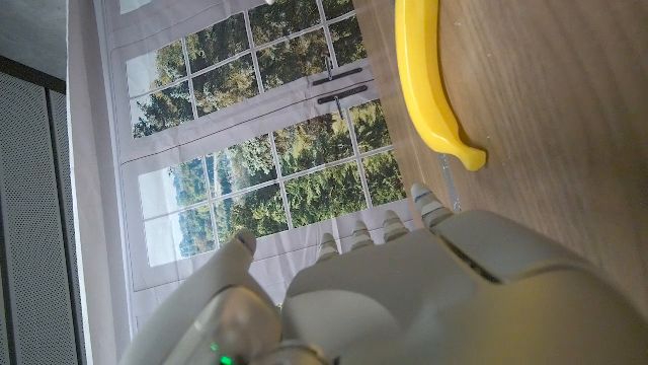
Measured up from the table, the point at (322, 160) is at 0.17 m.
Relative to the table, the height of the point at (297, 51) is 0.16 m.
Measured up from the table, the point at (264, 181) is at 0.32 m.
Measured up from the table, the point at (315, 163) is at 0.19 m.
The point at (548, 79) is 0.00 m above the table.
